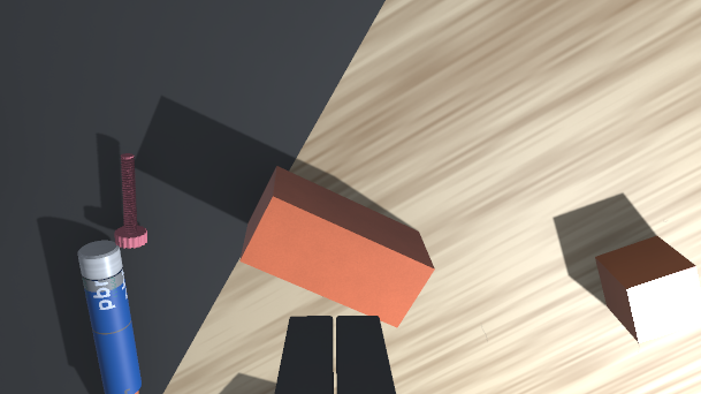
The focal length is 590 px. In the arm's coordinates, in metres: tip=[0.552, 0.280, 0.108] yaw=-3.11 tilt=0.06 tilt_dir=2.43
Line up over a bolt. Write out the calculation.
Bolt: at (130, 226)
Going straight down, the gripper lands at: (318, 142)
Error right in the image ≈ -0.087 m
Error up in the image ≈ -0.035 m
Image right, in the arm's axes = (cos(yaw), sin(yaw)) = (cos(-3.11), sin(-3.11)) = (-1.000, -0.032)
Image up, in the arm's axes = (-sin(yaw), cos(yaw)) = (0.032, -1.000)
Move = error right × image right + error up × image up = -0.087 × (-1.000, -0.032) + (-0.035) × (0.032, -1.000) = (0.086, 0.038) m
Target = tip + move = (0.552, 0.280) + (0.086, 0.038) = (0.638, 0.318) m
Distance to move = √(0.086² + 0.038²) = 0.094 m
Already lined up (within 0.02 m)? 0.094 ≥ 0.02, so no
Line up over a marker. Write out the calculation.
Marker: at (112, 330)
Going straight down, the gripper lands at: (318, 142)
Error right in the image ≈ -0.100 m
Error up in the image ≈ -0.085 m
Image right, in the arm's axes = (cos(yaw), sin(yaw)) = (cos(-3.11), sin(-3.11)) = (-1.000, -0.032)
Image up, in the arm's axes = (-sin(yaw), cos(yaw)) = (0.032, -1.000)
Move = error right × image right + error up × image up = -0.100 × (-1.000, -0.032) + (-0.085) × (0.032, -1.000) = (0.097, 0.088) m
Target = tip + move = (0.552, 0.280) + (0.097, 0.088) = (0.649, 0.368) m
Distance to move = √(0.097² + 0.088²) = 0.131 m
Already lined up (within 0.02 m)? 0.131 ≥ 0.02, so no
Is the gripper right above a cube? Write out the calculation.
Cube: at (650, 288)
Going straight down, the gripper lands at: (318, 142)
Error right in the image ≈ 0.148 m
Error up in the image ≈ -0.062 m
Image right, in the arm's axes = (cos(yaw), sin(yaw)) = (cos(-3.11), sin(-3.11)) = (-1.000, -0.032)
Image up, in the arm's axes = (-sin(yaw), cos(yaw)) = (0.032, -1.000)
Move = error right × image right + error up × image up = 0.148 × (-1.000, -0.032) + (-0.062) × (0.032, -1.000) = (-0.150, 0.057) m
Target = tip + move = (0.552, 0.280) + (-0.150, 0.057) = (0.402, 0.337) m
Distance to move = √((-0.150)² + 0.057²) = 0.160 m
Lined up (within 0.02 m)? 0.160 ≥ 0.02, so no
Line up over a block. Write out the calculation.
Block: at (336, 248)
Going straight down, the gripper lands at: (318, 142)
Error right in the image ≈ 0.006 m
Error up in the image ≈ -0.034 m
Image right, in the arm's axes = (cos(yaw), sin(yaw)) = (cos(-3.11), sin(-3.11)) = (-1.000, -0.032)
Image up, in the arm's axes = (-sin(yaw), cos(yaw)) = (0.032, -1.000)
Move = error right × image right + error up × image up = 0.006 × (-1.000, -0.032) + (-0.034) × (0.032, -1.000) = (-0.007, 0.034) m
Target = tip + move = (0.552, 0.280) + (-0.007, 0.034) = (0.545, 0.314) m
Distance to move = √((-0.007)² + 0.034²) = 0.035 m
Already lined up (within 0.02 m)? 0.035 ≥ 0.02, so no
